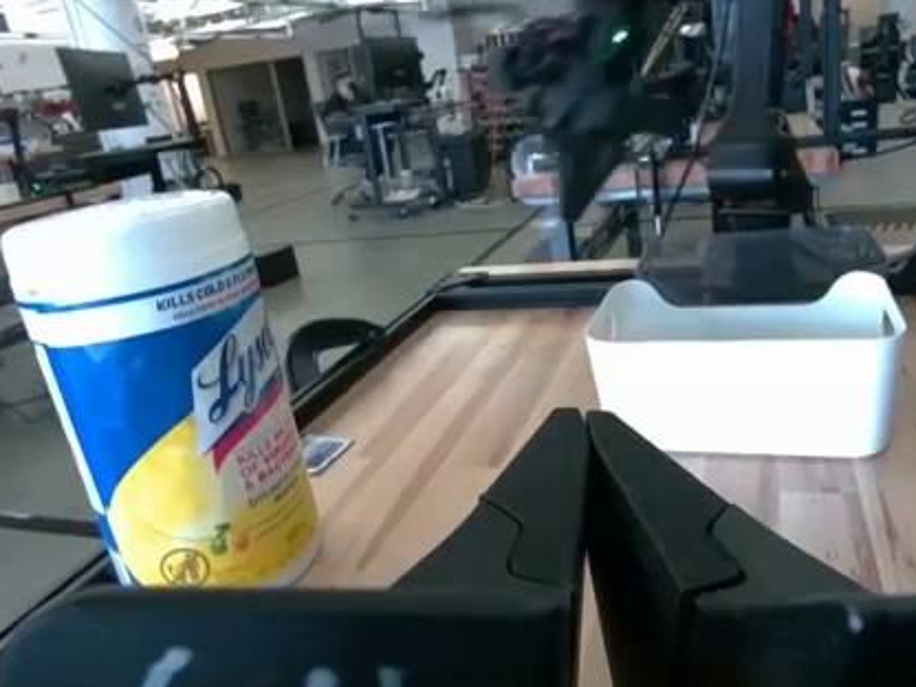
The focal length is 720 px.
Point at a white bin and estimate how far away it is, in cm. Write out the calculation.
Position in the image: (727, 377)
Endpoints: (593, 365), (897, 365)
Size in the image = 897 - 593 = 304 px
Real size ≈ 17.5 cm
Distance from the camera = focal length * real size / size in the image = 720 * 17.5 / 304 = 41.4 cm
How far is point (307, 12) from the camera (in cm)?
458.8
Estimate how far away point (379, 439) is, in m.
0.54
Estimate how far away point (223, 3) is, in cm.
450.0
